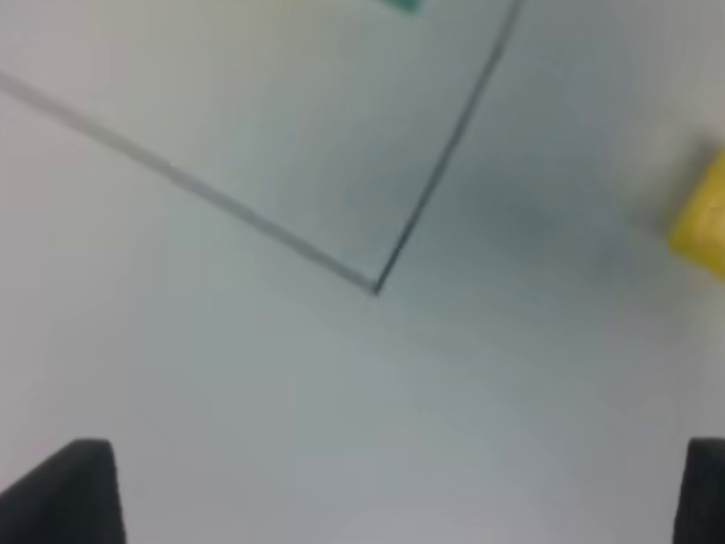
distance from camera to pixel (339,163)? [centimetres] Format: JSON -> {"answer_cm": 33.0}
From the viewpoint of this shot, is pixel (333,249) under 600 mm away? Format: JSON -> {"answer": true}
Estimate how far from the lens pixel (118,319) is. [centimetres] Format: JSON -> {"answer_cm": 38.8}
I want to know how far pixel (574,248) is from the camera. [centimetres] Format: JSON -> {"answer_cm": 30.5}
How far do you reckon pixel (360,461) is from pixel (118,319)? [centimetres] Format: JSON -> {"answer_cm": 13.7}
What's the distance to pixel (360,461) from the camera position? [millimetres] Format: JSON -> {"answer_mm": 358}
